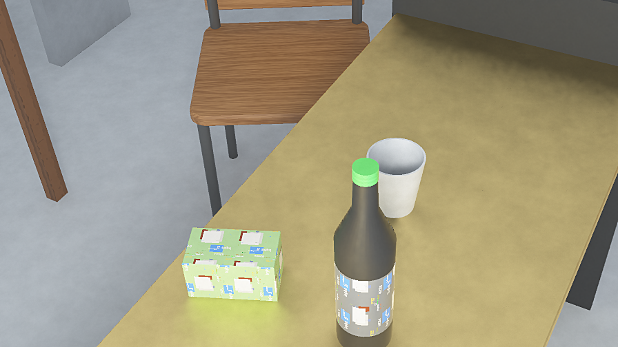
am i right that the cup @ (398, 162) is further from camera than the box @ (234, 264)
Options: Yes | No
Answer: Yes
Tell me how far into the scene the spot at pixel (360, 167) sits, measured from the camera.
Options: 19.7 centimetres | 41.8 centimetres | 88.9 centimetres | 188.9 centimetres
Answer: 88.9 centimetres
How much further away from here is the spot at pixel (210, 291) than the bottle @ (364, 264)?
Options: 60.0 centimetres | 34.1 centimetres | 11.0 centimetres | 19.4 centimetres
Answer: 19.4 centimetres
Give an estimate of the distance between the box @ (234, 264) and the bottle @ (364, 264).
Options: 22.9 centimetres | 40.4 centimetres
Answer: 22.9 centimetres
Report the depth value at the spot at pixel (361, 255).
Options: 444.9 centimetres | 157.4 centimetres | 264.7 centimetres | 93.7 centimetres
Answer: 93.7 centimetres
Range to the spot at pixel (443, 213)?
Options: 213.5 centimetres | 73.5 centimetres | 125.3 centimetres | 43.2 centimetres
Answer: 125.3 centimetres
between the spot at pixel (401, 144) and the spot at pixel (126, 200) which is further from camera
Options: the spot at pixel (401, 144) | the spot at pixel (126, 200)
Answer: the spot at pixel (126, 200)
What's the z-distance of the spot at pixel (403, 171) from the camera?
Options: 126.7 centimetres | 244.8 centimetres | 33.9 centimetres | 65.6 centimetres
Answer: 126.7 centimetres
